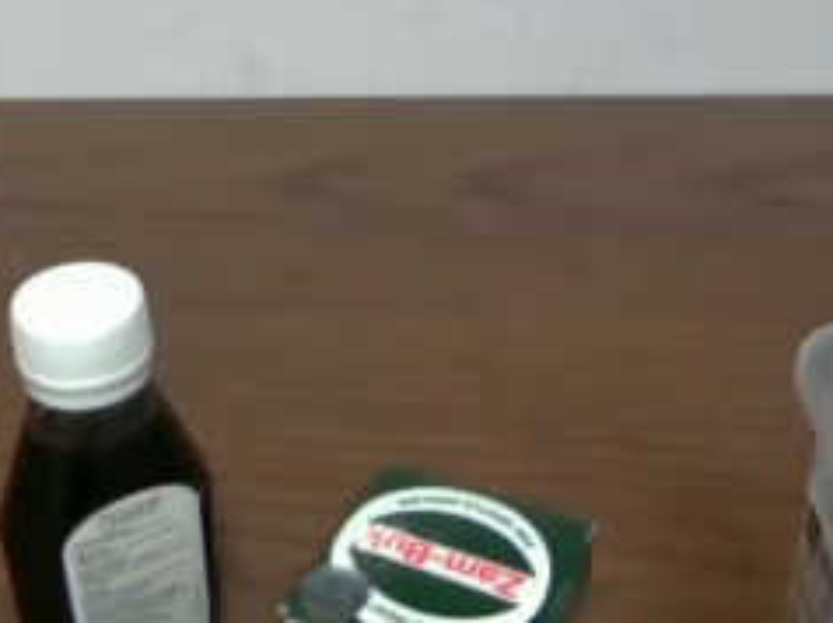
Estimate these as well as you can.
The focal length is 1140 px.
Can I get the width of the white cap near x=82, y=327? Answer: 2.9 cm.
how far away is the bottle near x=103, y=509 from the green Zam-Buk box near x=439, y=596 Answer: 8.8 cm.
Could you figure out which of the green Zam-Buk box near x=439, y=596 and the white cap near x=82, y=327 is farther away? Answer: The green Zam-Buk box.
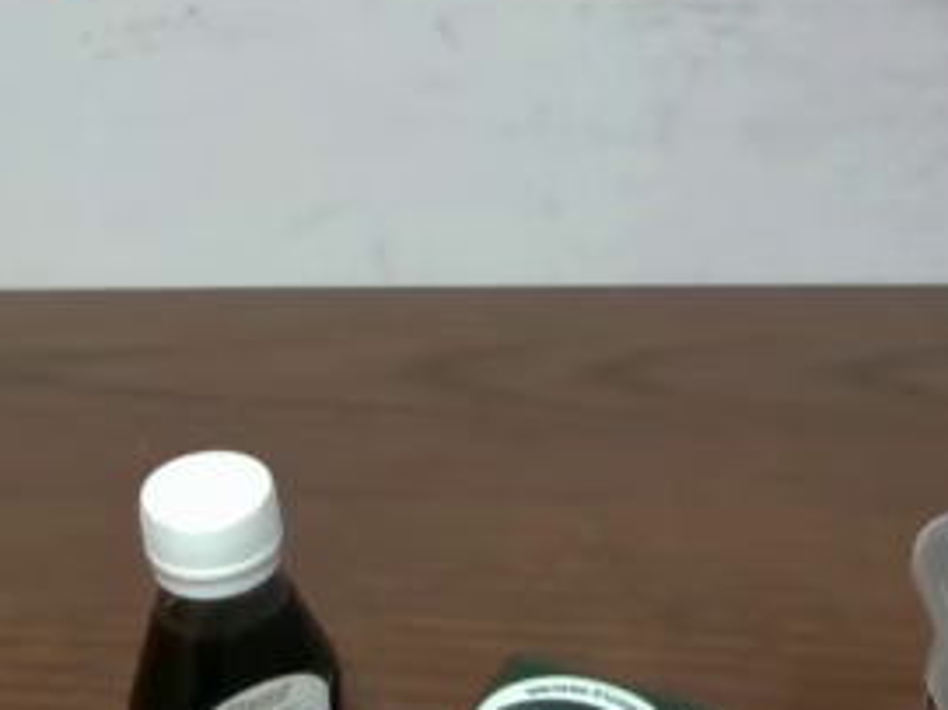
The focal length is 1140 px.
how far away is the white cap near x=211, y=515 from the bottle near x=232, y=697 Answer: 4.4 cm.
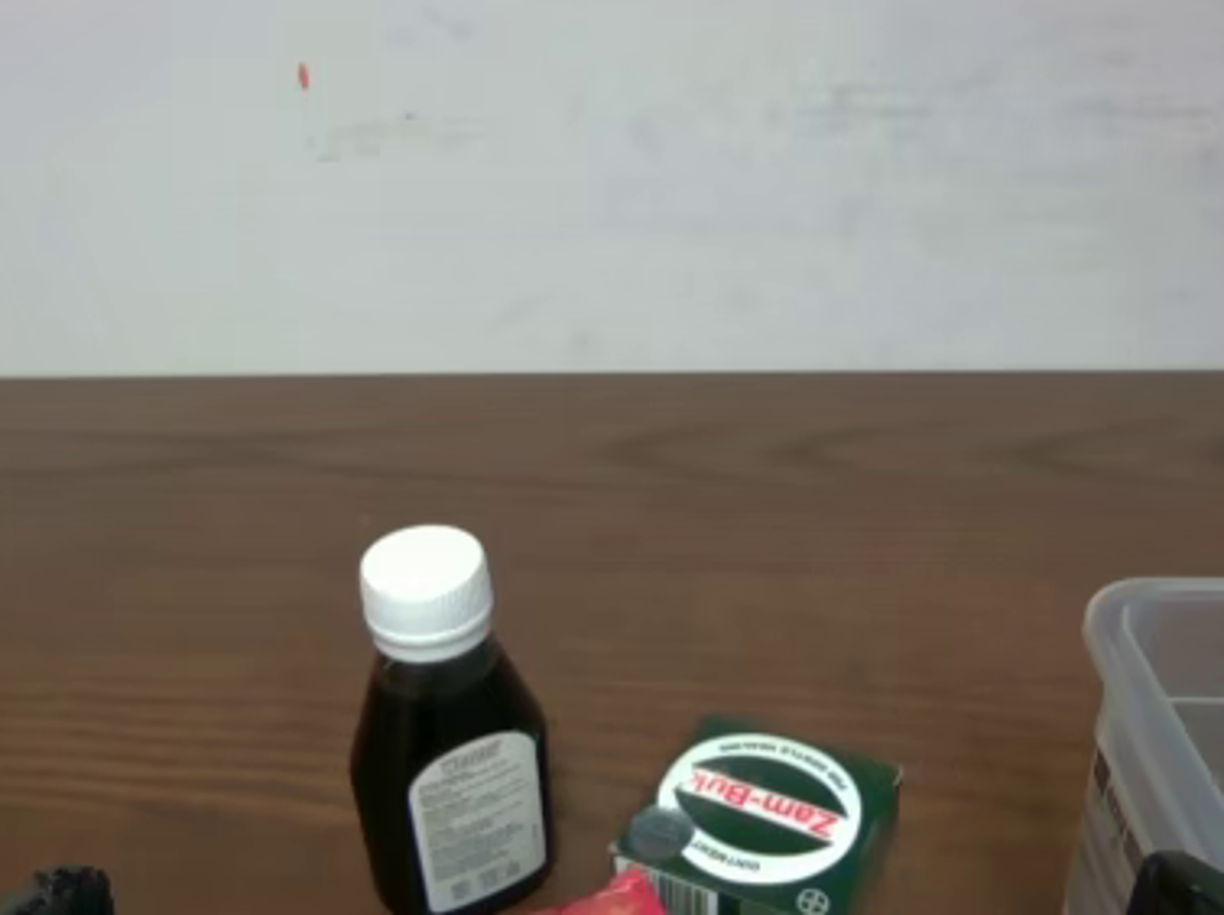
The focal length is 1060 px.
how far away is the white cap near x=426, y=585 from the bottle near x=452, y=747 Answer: 4.3 cm.
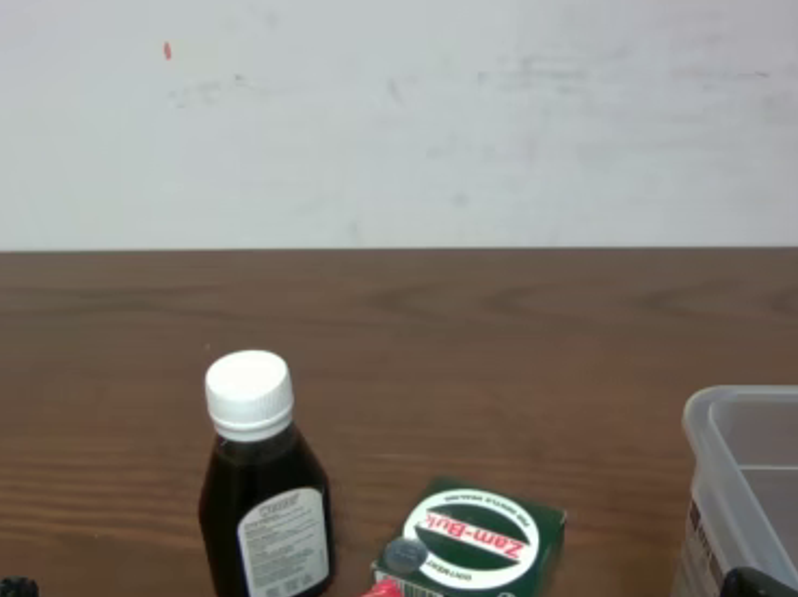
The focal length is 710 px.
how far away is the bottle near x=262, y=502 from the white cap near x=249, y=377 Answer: 4.7 cm.
